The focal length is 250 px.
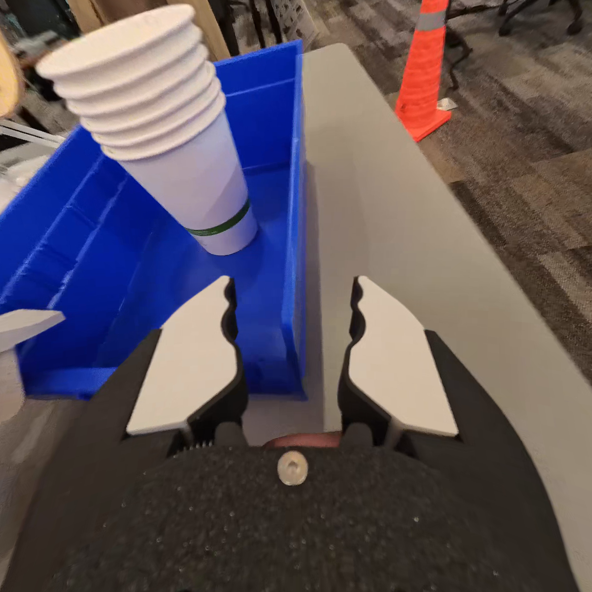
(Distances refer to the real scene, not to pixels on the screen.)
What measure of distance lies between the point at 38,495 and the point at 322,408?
13.7 centimetres

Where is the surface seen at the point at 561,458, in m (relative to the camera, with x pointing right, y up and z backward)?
(0.135, -0.083, -0.126)

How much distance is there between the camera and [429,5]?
1.071m

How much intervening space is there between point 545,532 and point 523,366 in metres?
0.140

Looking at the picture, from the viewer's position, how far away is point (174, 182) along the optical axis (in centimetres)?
16.9

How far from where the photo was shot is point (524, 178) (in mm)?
1118

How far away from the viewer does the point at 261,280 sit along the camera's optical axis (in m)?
0.222

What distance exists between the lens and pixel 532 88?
142.0cm

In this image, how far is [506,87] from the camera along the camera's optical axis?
1.476m

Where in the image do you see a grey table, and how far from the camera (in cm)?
(400,256), 20.8 cm

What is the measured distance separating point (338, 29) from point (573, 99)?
2343mm

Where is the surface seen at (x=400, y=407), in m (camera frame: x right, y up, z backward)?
(0.027, -0.029, -0.064)

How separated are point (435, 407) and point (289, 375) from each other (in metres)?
0.075

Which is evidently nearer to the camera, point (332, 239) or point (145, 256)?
point (332, 239)

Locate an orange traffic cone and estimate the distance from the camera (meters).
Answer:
(422, 73), 1.231 meters

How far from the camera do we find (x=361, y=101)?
347 millimetres

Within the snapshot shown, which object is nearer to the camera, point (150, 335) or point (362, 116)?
point (150, 335)

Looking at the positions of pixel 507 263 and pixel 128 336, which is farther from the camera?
pixel 507 263

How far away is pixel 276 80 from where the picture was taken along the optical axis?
0.240 m
